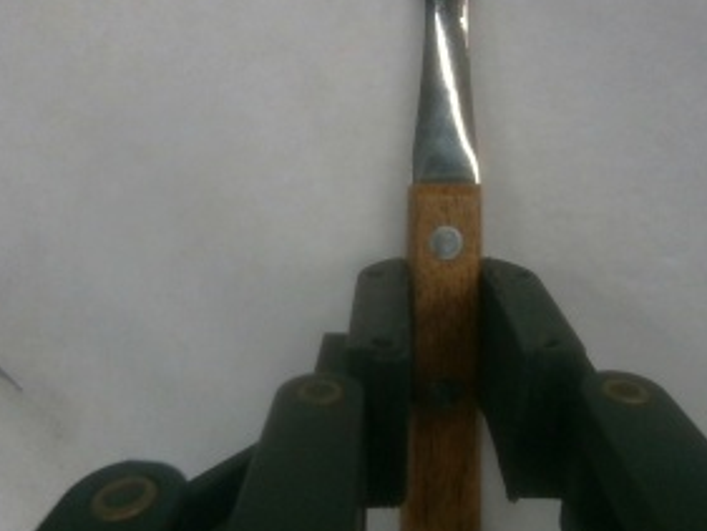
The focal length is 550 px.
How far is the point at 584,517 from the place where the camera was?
2.45 inches

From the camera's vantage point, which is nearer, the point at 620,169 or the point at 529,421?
the point at 529,421

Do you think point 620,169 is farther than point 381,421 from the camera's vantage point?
Yes

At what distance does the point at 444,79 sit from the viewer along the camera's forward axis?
0.317 ft

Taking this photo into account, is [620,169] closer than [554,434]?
No

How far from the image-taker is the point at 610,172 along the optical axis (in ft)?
0.344

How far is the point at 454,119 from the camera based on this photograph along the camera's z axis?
92 millimetres

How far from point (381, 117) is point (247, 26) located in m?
0.033

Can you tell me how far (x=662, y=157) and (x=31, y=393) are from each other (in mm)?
139

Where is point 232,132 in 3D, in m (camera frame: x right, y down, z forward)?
(-0.024, -0.027, 0.113)

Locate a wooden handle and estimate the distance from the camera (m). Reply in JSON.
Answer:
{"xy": [444, 343], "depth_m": 0.083}

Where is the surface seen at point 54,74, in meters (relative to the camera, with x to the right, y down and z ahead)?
(-0.061, -0.039, 0.117)

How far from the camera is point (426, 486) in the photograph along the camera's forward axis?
3.29 inches

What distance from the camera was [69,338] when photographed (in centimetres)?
11.9

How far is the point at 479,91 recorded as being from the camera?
0.106m

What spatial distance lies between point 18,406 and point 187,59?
0.266 feet

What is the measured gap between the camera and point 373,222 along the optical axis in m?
0.111

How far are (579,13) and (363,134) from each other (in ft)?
0.160
